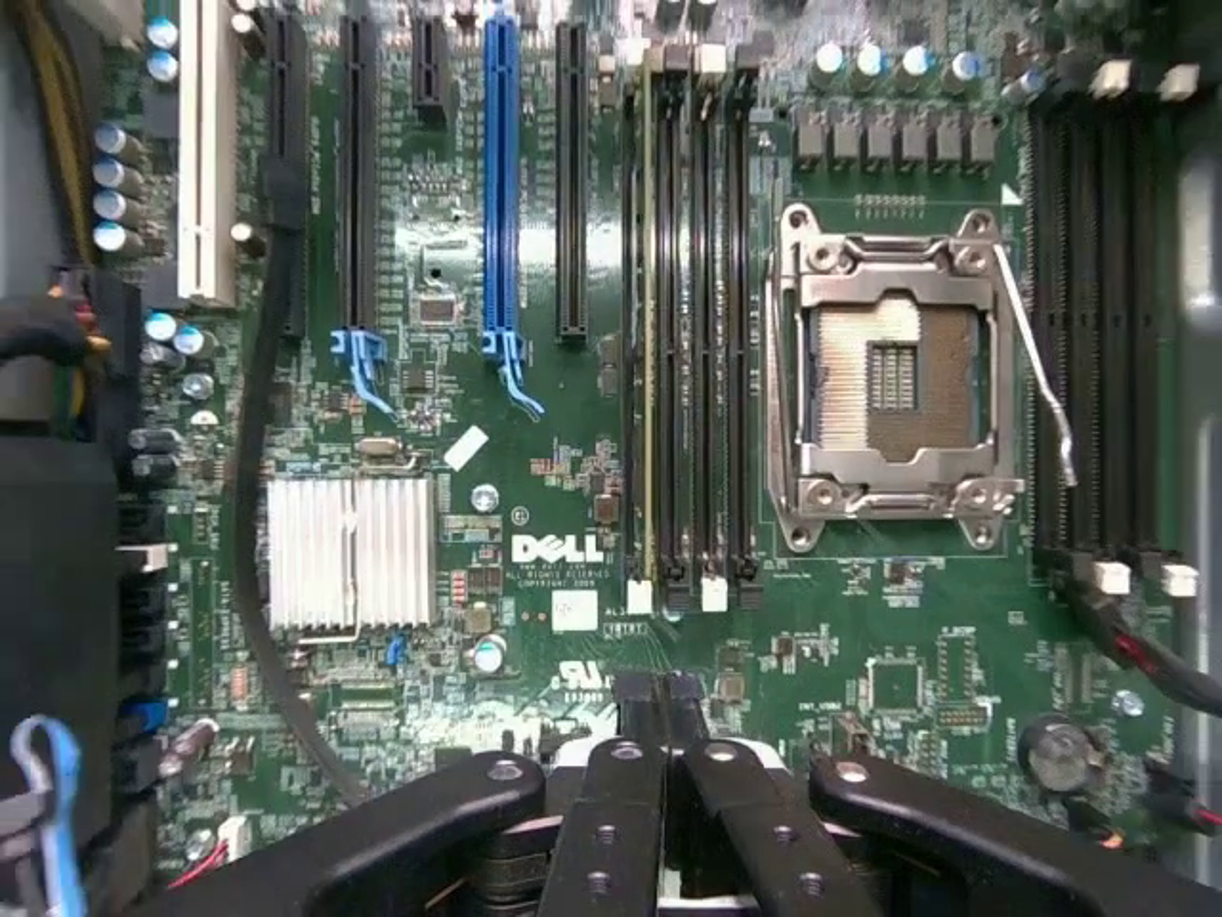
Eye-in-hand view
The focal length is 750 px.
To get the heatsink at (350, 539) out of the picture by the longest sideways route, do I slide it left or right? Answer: right
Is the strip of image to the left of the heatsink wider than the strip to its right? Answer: no
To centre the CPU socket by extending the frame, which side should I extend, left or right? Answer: right
